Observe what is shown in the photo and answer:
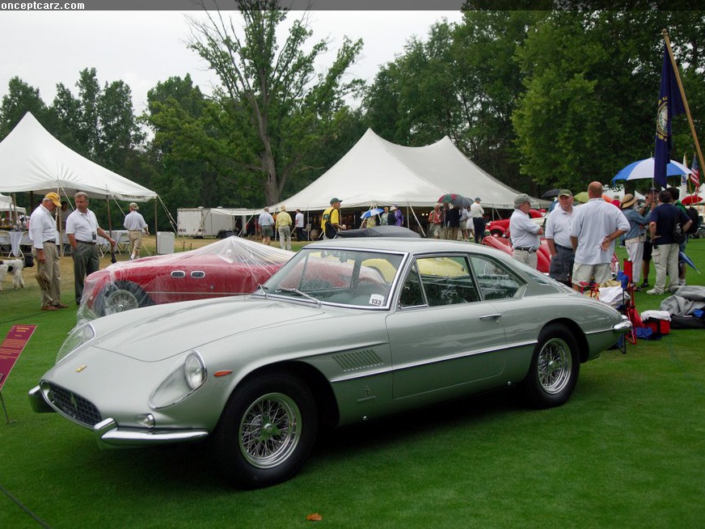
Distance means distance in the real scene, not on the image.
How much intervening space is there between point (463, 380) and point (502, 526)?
4.58ft

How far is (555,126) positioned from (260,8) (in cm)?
1853

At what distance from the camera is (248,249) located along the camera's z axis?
29.0 ft

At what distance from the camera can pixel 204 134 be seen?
3874 cm

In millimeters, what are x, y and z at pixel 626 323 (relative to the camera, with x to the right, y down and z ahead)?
(2431, 526, 5601)

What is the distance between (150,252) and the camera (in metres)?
24.4

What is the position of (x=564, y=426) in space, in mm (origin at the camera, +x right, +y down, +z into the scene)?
(1573, 1201, 4686)

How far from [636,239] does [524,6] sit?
963 inches

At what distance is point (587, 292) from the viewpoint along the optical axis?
7.64 metres

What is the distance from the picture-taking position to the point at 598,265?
7750 millimetres

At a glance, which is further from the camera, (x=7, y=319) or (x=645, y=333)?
(x=7, y=319)

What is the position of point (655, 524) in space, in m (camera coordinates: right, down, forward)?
(1.52, 1.31, 3.18)

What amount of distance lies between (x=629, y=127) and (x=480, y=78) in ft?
56.9

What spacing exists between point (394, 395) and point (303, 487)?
0.85m

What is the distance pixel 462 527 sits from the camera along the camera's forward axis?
3175mm

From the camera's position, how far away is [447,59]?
168 feet

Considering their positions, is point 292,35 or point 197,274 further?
point 292,35

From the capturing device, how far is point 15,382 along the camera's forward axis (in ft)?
20.0

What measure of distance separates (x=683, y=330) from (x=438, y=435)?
5.15 meters

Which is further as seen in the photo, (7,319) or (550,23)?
(550,23)

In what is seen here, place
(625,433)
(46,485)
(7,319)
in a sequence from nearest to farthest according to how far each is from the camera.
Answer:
(46,485) < (625,433) < (7,319)

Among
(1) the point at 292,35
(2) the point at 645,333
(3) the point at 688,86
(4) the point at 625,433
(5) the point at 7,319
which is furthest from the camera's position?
(1) the point at 292,35

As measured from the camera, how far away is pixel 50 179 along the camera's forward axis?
63.8 ft
